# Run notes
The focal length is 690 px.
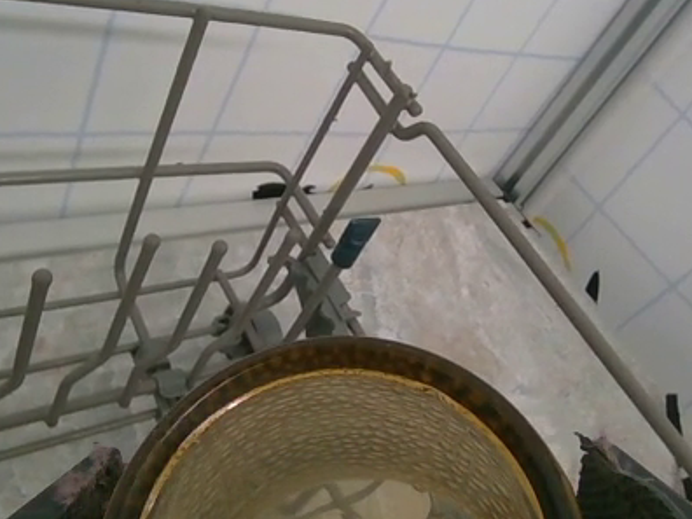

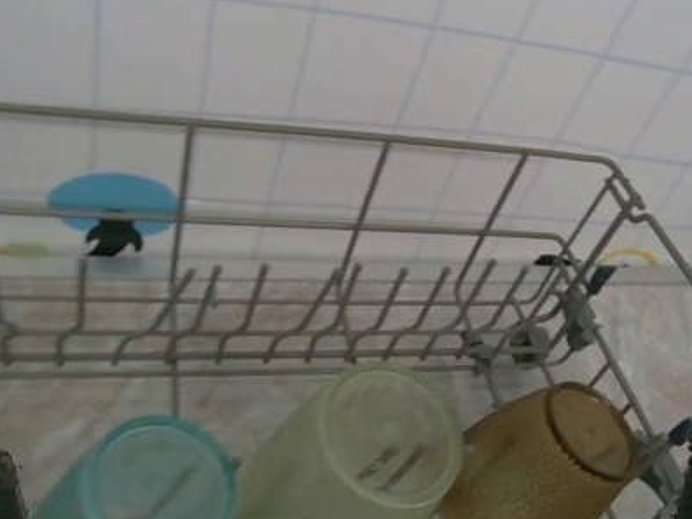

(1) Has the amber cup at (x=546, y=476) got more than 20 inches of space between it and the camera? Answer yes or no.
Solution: no
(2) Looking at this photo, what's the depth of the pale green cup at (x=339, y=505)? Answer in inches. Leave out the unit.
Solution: 9.9
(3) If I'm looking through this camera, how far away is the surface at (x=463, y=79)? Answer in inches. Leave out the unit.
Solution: 18.7
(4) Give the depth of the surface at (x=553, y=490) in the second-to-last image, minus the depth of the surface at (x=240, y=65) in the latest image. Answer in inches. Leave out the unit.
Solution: -13.6
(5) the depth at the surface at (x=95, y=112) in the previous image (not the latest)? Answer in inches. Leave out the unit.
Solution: 13.0
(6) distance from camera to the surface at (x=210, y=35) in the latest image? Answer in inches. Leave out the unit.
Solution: 16.2
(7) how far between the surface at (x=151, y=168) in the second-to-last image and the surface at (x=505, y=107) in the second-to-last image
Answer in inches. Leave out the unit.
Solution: 13.9
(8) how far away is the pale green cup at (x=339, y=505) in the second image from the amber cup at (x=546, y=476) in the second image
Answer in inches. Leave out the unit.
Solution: 4.0
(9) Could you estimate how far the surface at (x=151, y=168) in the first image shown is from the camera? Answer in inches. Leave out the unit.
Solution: 9.6
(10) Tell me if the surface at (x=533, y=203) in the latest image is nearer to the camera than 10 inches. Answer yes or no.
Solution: no
